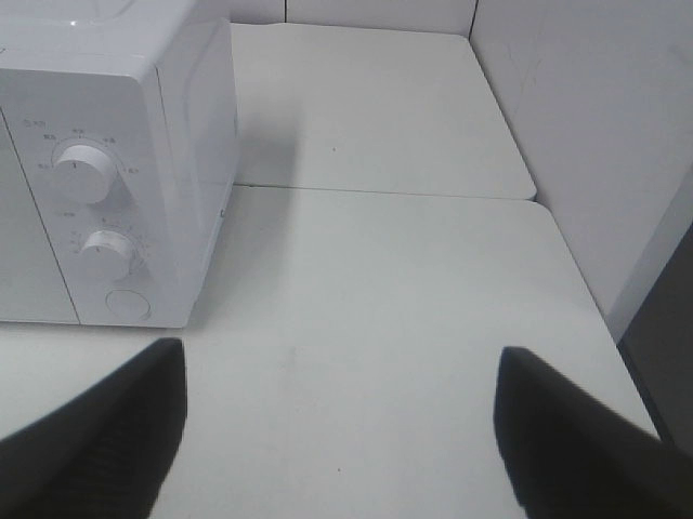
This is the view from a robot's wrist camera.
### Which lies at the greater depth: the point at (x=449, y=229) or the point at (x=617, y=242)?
the point at (x=449, y=229)

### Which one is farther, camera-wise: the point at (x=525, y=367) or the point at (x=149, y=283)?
the point at (x=149, y=283)

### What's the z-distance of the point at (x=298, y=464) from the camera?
roughly 15.9 in

